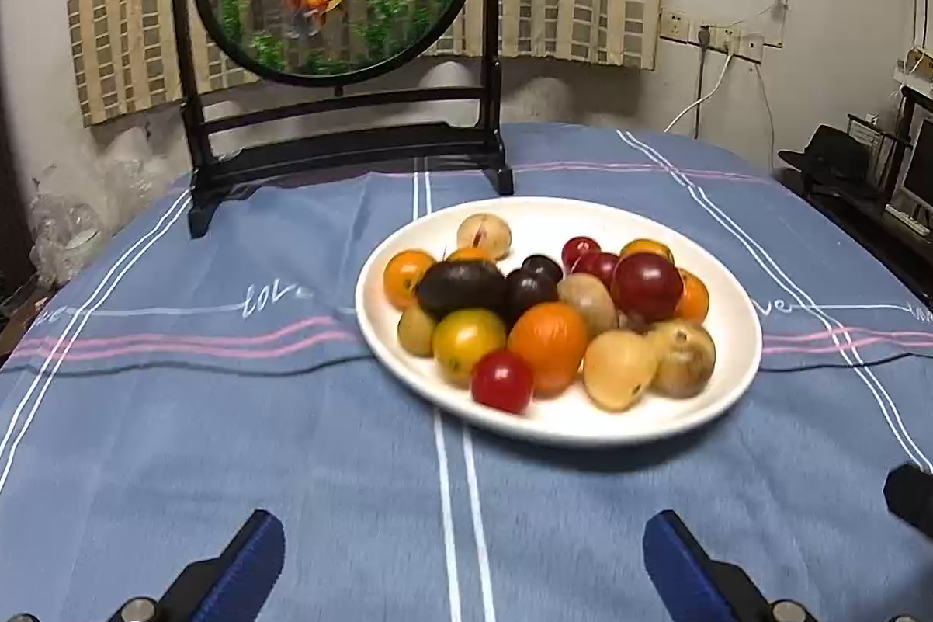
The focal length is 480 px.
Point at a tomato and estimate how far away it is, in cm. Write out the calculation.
Pixel: (502, 380)
Edge pixels: (474, 369), (533, 391)
Apparent span = sqrt((533 - 474)^2 + (391 - 369)^2) = 63 px
Actual span ≈ 2.9 cm
Depth = focal length * actual span / apparent span = 480 * 2.9 / 63 = 22.1 cm
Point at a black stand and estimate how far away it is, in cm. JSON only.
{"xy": [481, 145], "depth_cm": 50.5}
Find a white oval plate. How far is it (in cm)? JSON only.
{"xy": [541, 223], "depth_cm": 37.2}
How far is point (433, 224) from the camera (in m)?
0.348
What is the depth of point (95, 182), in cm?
99.0
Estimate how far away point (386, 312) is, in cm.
28.4
